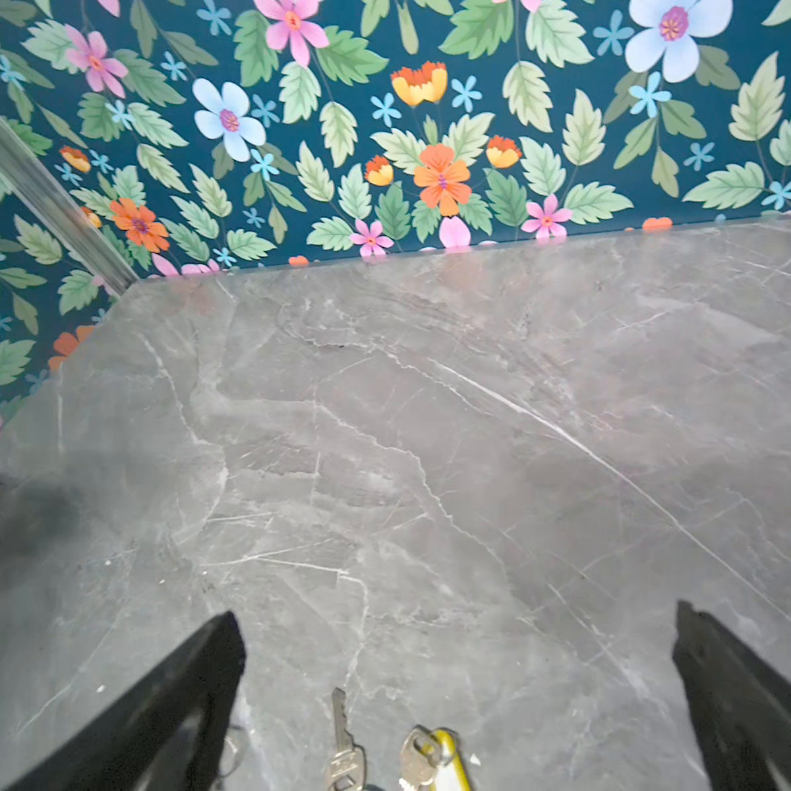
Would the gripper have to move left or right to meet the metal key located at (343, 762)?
My answer: left.
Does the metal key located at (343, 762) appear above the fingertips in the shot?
No.
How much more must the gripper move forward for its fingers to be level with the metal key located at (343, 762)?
Close to 8.1cm.
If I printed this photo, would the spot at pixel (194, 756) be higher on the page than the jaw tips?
No.
